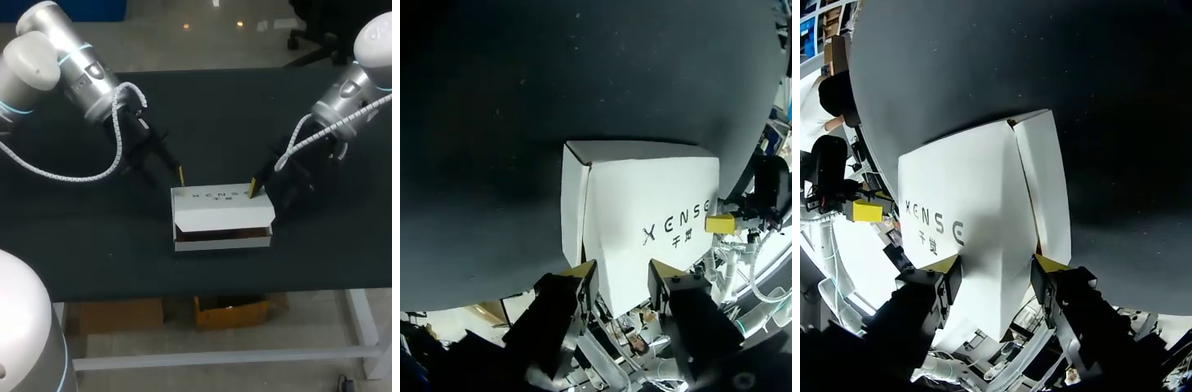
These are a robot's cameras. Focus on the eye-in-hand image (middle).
distance from camera to the box @ (650, 205) = 130 millimeters.
depth reading for the surface at (723, 219) = 175 millimeters.
less depth (the surface at (531, 78) vs the surface at (749, 153)) = The surface at (531, 78).
the surface at (557, 168) depth estimate = 139 millimeters.
distance between the surface at (589, 278) and the box @ (650, 205) = 73 millimeters.
farthest of the surface at (562, 114) and the surface at (589, 278) = The surface at (562, 114).
